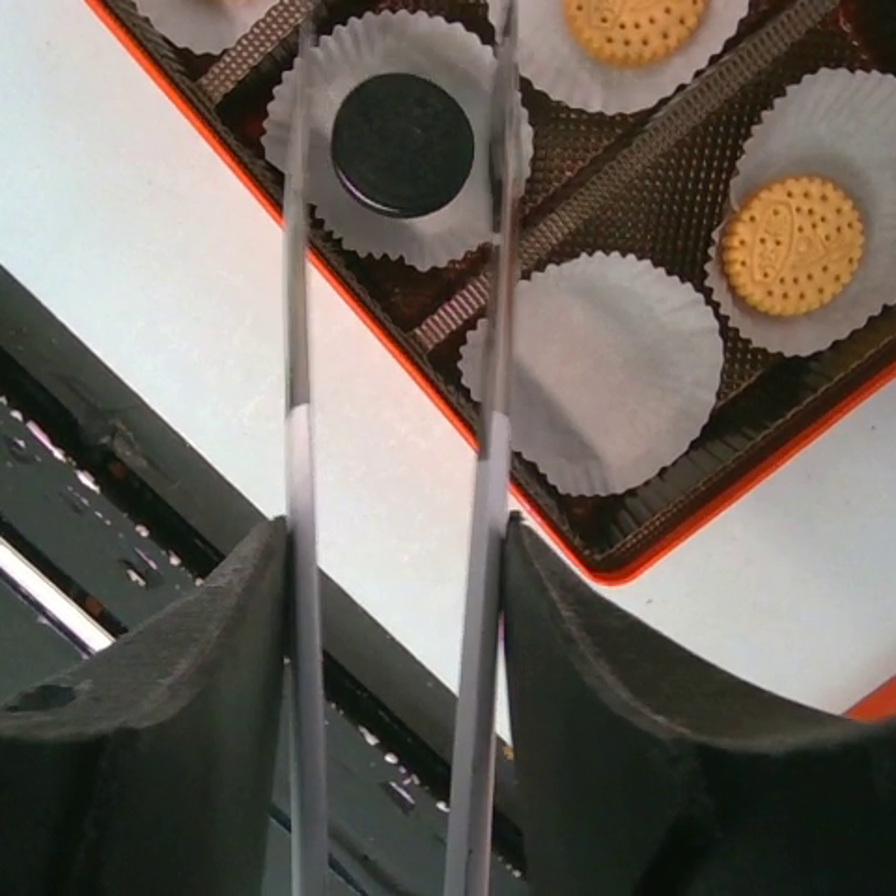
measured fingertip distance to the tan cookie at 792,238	21.4 cm
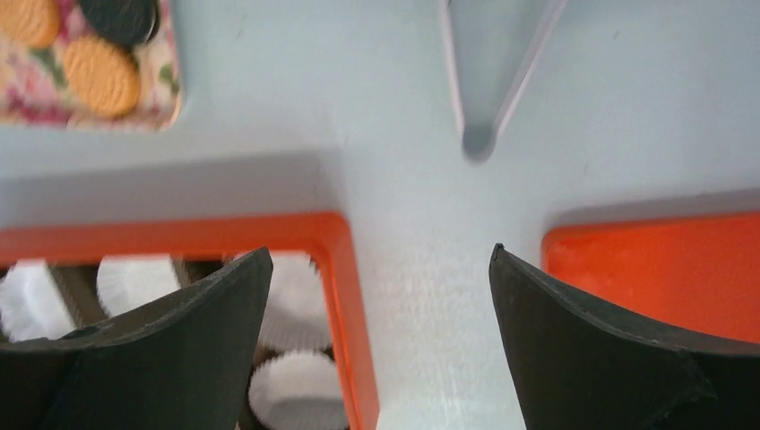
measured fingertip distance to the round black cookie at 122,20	22.0 cm
